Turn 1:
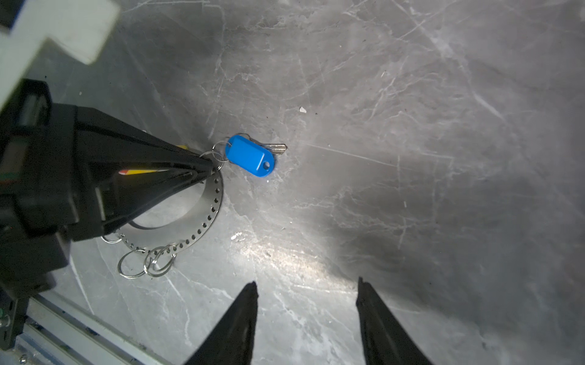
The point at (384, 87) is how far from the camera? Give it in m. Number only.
0.146
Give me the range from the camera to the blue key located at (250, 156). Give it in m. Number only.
0.166
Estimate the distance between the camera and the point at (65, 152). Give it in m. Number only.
0.098
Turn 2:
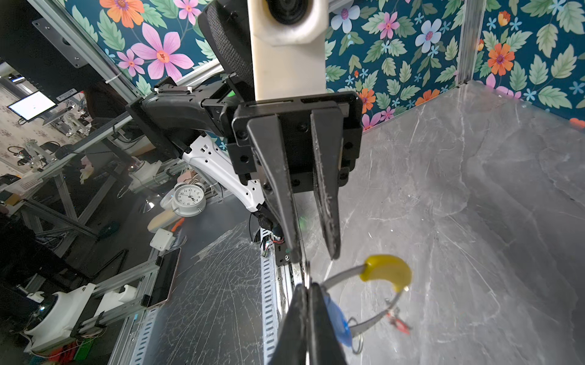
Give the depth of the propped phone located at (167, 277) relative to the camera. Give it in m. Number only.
0.648
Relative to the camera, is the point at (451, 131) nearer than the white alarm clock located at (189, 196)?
yep
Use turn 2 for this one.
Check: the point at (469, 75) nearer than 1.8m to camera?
yep
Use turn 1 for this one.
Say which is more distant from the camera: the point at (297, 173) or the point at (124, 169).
point at (297, 173)
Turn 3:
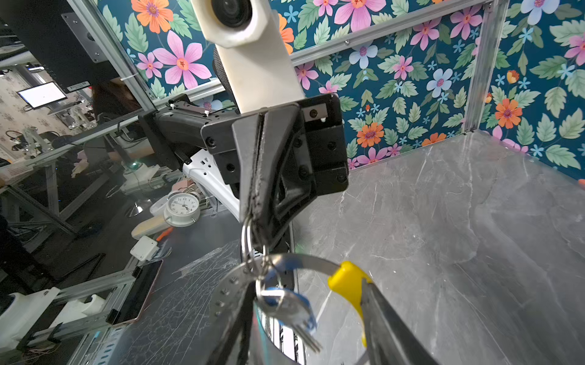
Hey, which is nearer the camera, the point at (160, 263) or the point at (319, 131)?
point at (319, 131)
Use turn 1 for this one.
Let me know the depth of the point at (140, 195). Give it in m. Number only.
0.150
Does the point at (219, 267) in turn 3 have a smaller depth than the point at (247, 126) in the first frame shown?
nope
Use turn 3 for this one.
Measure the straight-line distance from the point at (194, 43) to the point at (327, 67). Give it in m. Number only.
0.375
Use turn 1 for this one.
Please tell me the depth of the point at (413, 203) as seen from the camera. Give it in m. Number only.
0.137
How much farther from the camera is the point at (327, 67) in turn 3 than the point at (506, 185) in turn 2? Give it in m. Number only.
0.172
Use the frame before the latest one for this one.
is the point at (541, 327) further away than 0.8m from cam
nope
